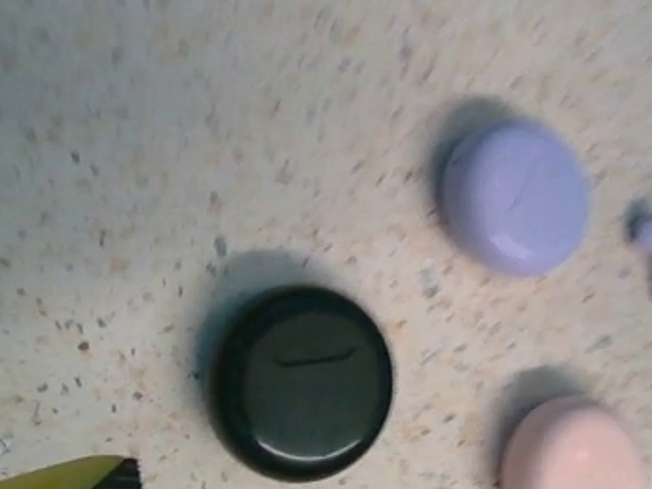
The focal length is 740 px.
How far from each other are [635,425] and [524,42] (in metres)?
0.138

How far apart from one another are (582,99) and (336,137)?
0.329ft

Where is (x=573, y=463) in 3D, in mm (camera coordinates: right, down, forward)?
(72, 64, 212)

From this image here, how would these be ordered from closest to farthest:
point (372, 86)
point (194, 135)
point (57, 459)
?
1. point (57, 459)
2. point (194, 135)
3. point (372, 86)

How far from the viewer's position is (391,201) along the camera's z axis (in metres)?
0.219

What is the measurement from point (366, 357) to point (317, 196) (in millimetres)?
49

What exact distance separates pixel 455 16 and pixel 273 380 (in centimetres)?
13.4

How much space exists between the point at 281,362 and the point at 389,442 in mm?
50

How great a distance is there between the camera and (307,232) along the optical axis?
20.7 centimetres

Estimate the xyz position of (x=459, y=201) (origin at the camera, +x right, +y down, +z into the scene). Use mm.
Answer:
(39, -12, 213)

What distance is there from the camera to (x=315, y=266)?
20.7 centimetres

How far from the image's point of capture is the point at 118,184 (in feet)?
0.619

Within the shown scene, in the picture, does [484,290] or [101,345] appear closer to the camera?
[101,345]

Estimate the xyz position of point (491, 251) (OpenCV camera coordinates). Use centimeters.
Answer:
(4.9, 0.2, 21.3)

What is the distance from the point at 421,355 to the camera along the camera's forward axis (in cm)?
21.7

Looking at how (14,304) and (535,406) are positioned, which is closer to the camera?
(14,304)

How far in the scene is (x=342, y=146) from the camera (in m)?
0.215

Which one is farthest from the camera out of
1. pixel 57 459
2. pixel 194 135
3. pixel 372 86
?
pixel 372 86

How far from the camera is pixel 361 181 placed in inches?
8.50

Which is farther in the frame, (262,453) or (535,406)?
(535,406)

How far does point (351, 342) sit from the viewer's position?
0.188 metres

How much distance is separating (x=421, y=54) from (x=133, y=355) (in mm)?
124

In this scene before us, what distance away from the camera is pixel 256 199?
20.3 cm
